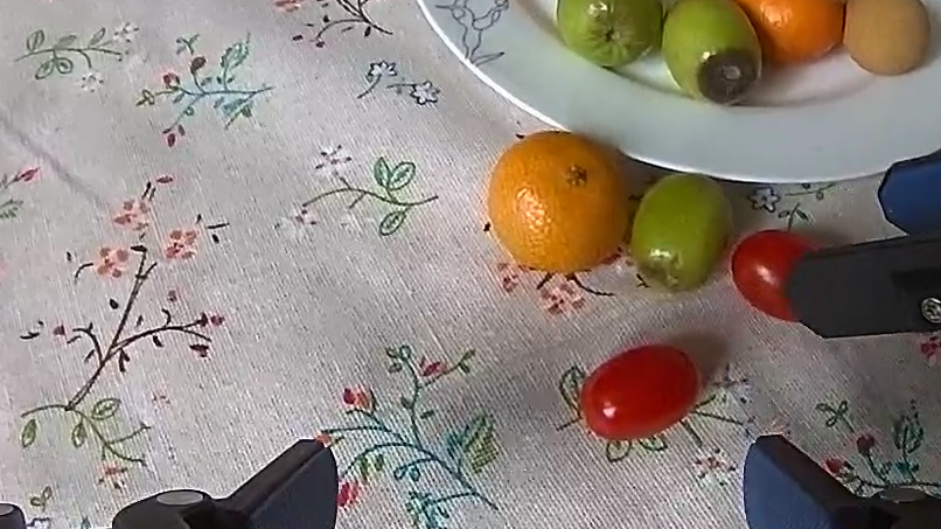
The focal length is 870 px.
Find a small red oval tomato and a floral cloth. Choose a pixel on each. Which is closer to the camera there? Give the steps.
Small red oval tomato: at (639, 391), depth ~ 18.5 cm
Floral cloth: at (99, 164), depth ~ 23.1 cm
Depths: 18.5 < 23.1
Closer: small red oval tomato
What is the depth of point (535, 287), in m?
0.215
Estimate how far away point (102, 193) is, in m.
0.225
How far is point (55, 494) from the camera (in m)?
0.178
